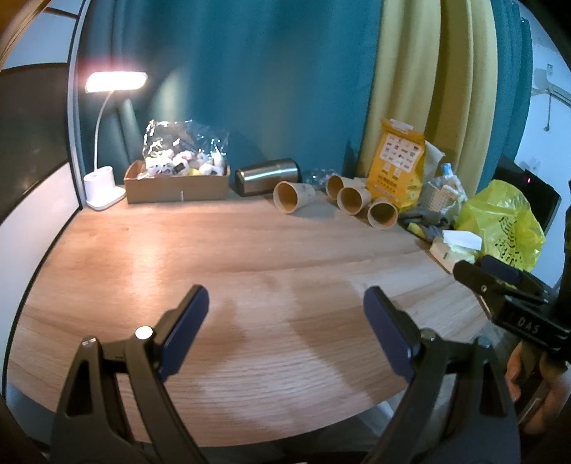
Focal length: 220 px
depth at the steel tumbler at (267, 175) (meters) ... 0.53
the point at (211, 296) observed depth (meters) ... 0.28
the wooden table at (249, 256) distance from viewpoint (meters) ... 0.36
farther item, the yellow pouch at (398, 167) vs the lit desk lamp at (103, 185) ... yellow pouch
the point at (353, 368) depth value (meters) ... 0.22
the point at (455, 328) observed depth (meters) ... 0.27
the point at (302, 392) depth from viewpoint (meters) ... 0.19
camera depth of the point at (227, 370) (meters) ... 0.20
